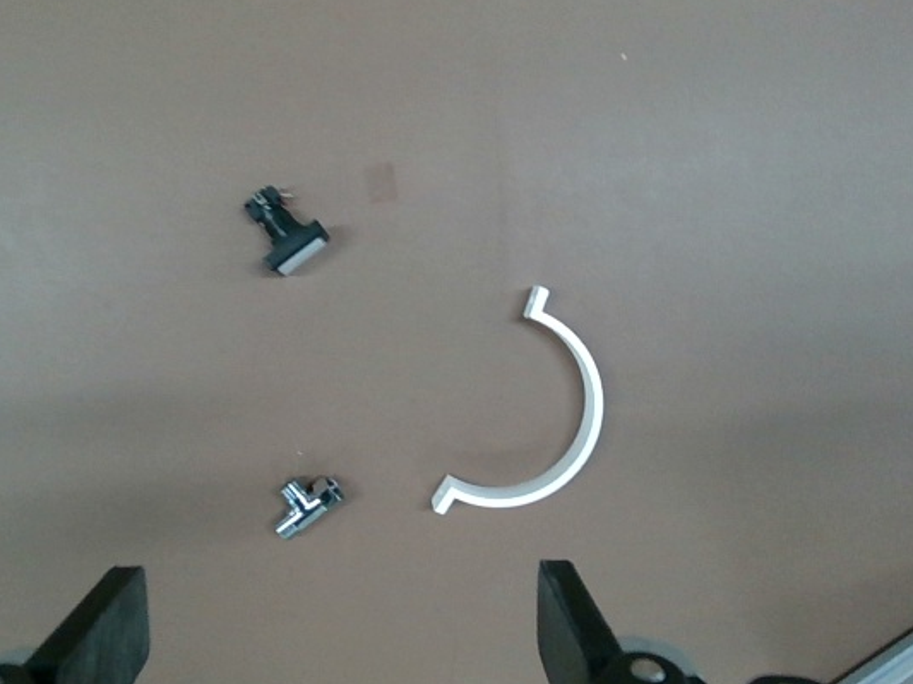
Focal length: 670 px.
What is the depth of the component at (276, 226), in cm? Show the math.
Physical span ≈ 6.3 cm
Edges: (250, 200), (307, 257)
Span in pixels = √((307 - 250)² + (257 - 200)²) = 81 px
Distance = focal length · physical span / span in pixels = 670 · 6.3 / 81 = 52.1 cm
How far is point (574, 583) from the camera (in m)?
0.135
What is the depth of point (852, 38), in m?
0.520
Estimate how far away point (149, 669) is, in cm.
54.3
